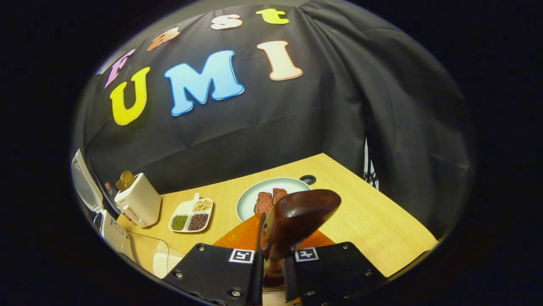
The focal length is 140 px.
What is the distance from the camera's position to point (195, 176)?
56.7 centimetres

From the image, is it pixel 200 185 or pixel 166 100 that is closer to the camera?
pixel 166 100

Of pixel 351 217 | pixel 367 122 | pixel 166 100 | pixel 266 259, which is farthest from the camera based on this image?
pixel 367 122

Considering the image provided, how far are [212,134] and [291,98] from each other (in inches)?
15.31

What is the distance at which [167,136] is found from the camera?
18.68 inches

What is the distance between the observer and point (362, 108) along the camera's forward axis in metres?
0.545

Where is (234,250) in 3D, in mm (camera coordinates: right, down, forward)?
(-25, 69, 66)

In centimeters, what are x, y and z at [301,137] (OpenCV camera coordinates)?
(13.4, -9.8, 61.3)

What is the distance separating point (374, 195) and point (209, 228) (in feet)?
1.404

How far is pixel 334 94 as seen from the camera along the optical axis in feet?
1.833

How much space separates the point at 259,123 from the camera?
56.9cm

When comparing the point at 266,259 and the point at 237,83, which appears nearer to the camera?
the point at 266,259

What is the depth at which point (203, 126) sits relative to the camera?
0.518 metres

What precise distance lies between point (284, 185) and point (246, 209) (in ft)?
0.418

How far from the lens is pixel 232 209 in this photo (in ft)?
1.102

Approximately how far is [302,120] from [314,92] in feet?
0.565

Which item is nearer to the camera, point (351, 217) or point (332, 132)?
point (351, 217)

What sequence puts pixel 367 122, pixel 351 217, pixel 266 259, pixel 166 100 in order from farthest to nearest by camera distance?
pixel 367 122 > pixel 166 100 > pixel 351 217 > pixel 266 259

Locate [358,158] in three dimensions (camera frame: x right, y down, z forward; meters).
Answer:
(0.470, 0.017, 0.646)

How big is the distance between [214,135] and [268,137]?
233mm

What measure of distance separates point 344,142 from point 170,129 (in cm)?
83.4

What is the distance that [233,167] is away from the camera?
60.3cm

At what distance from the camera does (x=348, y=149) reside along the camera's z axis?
2.071 feet
